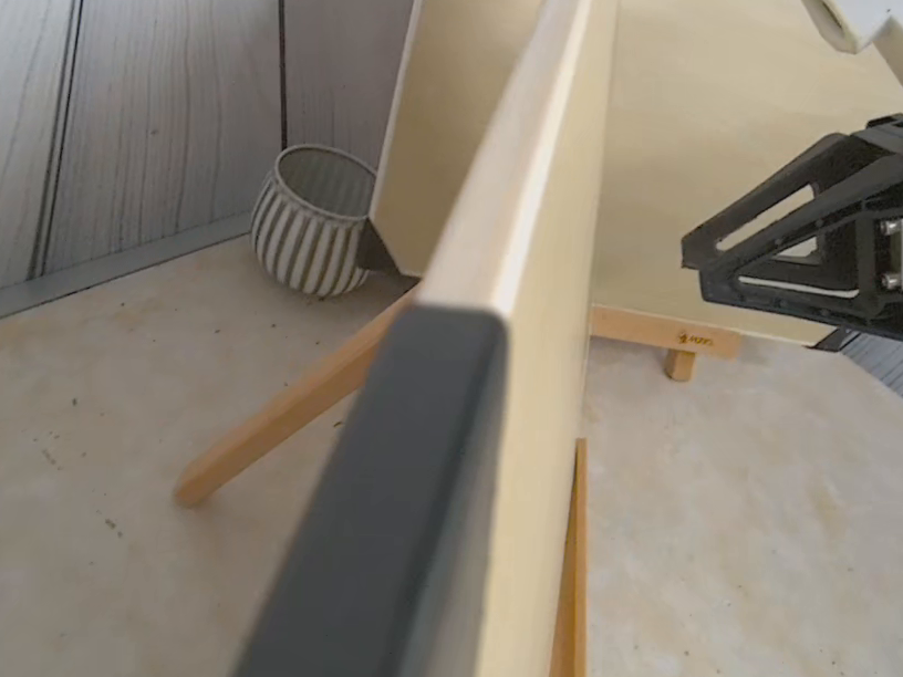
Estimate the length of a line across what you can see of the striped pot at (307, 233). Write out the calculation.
True size ≈ 8.3 cm
Edges: (252, 217), (367, 224)
Apparent size = √((367 - 252)² + (224 - 217)²) = 115 px
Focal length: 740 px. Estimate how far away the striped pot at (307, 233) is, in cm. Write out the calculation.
Distance from the camera = focal length · true size / apparent size = 740 · 8.3 / 115 = 53.4 cm
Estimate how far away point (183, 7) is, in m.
0.468
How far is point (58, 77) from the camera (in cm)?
42.8
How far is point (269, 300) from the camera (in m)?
0.534
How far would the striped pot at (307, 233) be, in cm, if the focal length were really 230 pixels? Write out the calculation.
Distance from the camera = focal length · true size / apparent size = 230 · 8.3 / 115 = 16.6 cm
